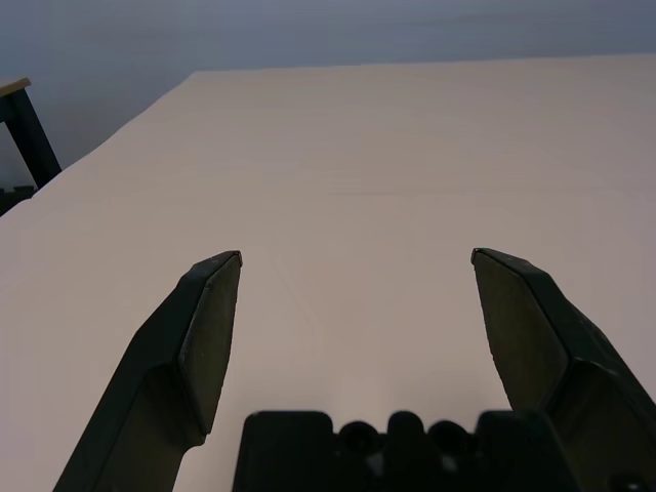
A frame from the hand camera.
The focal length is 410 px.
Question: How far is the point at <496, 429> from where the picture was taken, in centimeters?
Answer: 6.0cm

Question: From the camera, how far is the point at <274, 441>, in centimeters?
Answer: 5.9cm

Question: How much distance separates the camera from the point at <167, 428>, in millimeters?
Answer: 79mm

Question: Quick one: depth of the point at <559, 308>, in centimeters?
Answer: 8.7cm

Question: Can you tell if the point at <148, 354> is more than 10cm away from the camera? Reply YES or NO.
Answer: NO

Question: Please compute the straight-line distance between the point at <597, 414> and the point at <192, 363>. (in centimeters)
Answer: 7.8cm

